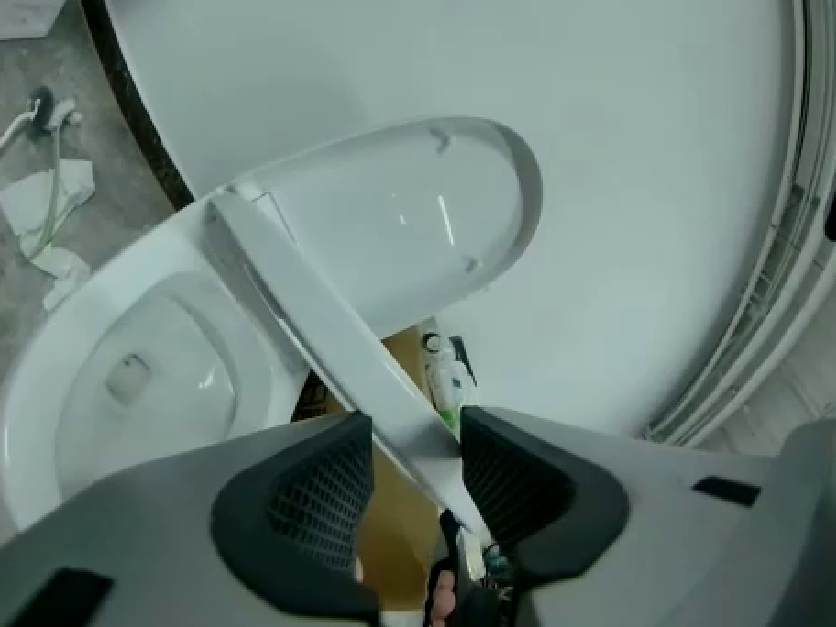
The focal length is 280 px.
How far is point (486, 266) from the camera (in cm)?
59.5
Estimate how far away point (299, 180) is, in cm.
44.0
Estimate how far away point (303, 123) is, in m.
0.625
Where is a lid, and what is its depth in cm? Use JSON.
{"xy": [411, 215], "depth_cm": 51.8}
